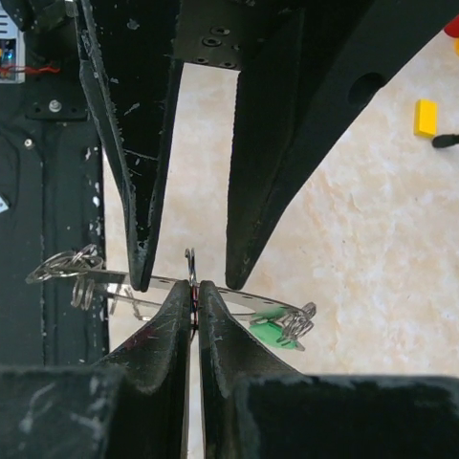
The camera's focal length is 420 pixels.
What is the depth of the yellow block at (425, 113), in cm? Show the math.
Actual size: about 5.3 cm
Edges: (425, 99), (425, 137)
Size in the image = 137 - 99 = 38 px
Distance from the camera = focal length * actual size / size in the image = 420 * 5.3 / 38 = 58.6 cm
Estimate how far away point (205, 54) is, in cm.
11.9
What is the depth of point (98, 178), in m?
0.472
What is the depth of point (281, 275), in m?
0.484
